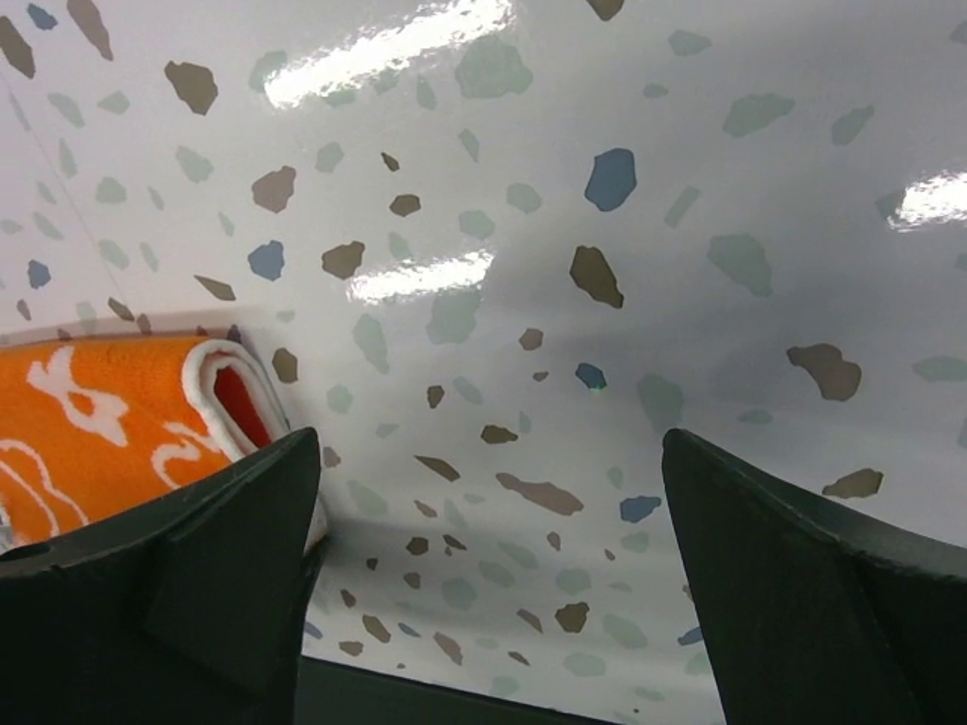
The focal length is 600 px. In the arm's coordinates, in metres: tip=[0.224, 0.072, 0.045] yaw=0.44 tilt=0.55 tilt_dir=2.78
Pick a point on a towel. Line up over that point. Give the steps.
Towel: pixel (112, 423)
Going straight down, the gripper lands at: (541, 373)
Offset right in the image: about -0.184 m
Offset up in the image: about -0.053 m
Image right, in the arm's axes = (cos(yaw), sin(yaw)) = (cos(0.44), sin(0.44)) = (0.905, 0.426)
Image up, in the arm's axes = (-sin(yaw), cos(yaw)) = (-0.426, 0.905)
Move = offset right * image right + offset up * image up = -0.184 * (0.905, 0.426) + (-0.053) * (-0.426, 0.905) = (-0.144, -0.126) m
Target = tip + move = (0.224, 0.072) + (-0.144, -0.126) = (0.080, -0.054) m
Distance to move = sqrt((-0.144)^2 + (-0.126)^2) = 0.191 m
Lined up before the move (within 0.02 m)? 0.191 >= 0.02, so no
